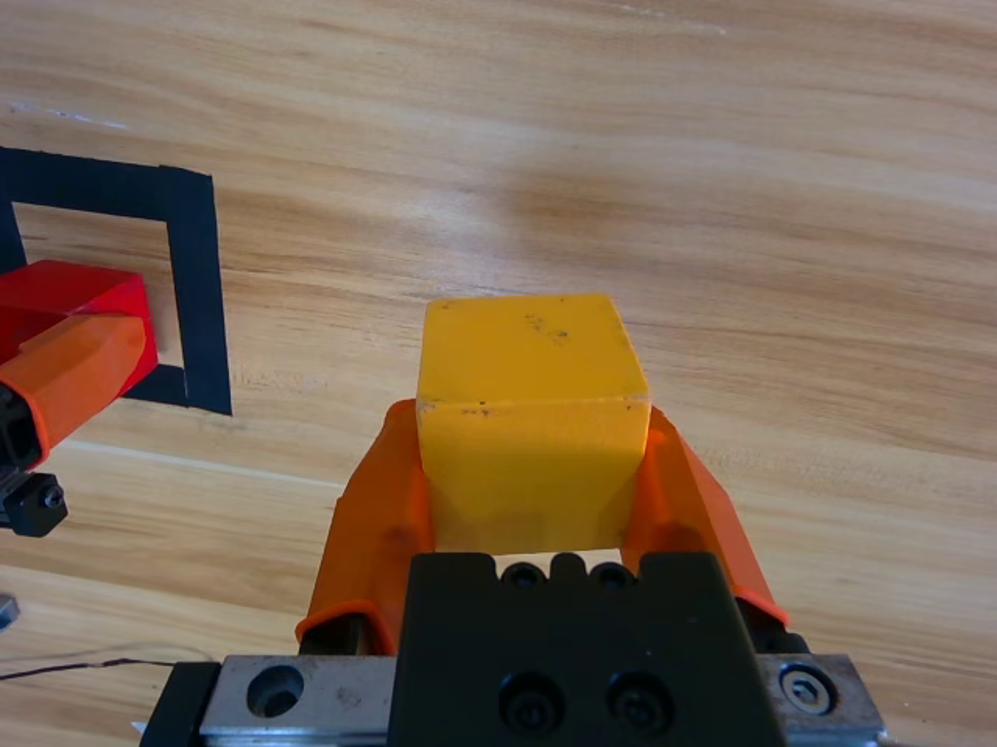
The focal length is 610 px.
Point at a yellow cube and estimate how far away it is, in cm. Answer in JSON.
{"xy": [535, 403], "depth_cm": 11.0}
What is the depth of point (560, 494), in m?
0.122
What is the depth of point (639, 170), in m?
0.204
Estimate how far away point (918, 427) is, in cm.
23.7
